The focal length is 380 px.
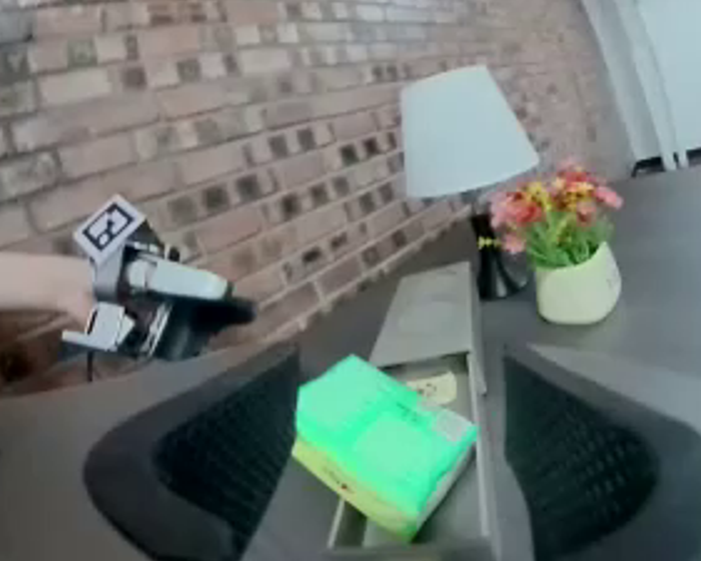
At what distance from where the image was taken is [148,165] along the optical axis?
0.578 metres

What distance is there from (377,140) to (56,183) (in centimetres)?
68.1

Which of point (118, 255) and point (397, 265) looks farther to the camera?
point (397, 265)

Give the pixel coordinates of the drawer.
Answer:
(435, 529)

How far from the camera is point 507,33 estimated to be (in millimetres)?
1338

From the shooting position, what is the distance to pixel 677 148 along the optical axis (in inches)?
90.90

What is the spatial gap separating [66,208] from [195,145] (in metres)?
0.237

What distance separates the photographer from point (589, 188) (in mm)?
380

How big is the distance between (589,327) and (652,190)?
49.9cm

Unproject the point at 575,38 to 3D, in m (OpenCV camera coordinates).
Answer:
(1.609, -1.655, 2.001)

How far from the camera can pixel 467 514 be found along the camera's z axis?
0.288 metres

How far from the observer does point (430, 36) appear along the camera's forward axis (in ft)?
3.295

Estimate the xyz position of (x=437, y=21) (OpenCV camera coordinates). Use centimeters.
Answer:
(28.3, -85.8, 103.1)

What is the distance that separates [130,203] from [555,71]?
211.1 centimetres

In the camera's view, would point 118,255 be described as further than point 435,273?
No

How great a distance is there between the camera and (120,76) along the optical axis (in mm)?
529

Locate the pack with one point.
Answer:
[377,445]

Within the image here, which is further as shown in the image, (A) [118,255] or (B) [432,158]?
(B) [432,158]

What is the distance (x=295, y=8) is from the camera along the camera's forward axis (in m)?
0.714
